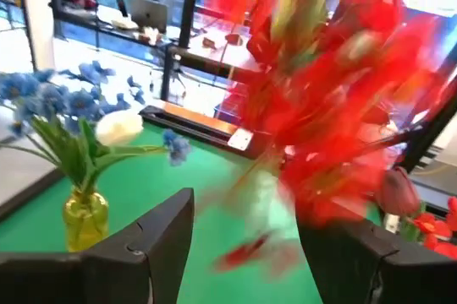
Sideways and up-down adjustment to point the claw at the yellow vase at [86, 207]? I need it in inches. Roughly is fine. left: 8 inches, down: 6 inches
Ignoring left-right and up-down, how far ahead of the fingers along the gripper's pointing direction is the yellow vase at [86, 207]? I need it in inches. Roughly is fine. 10 inches
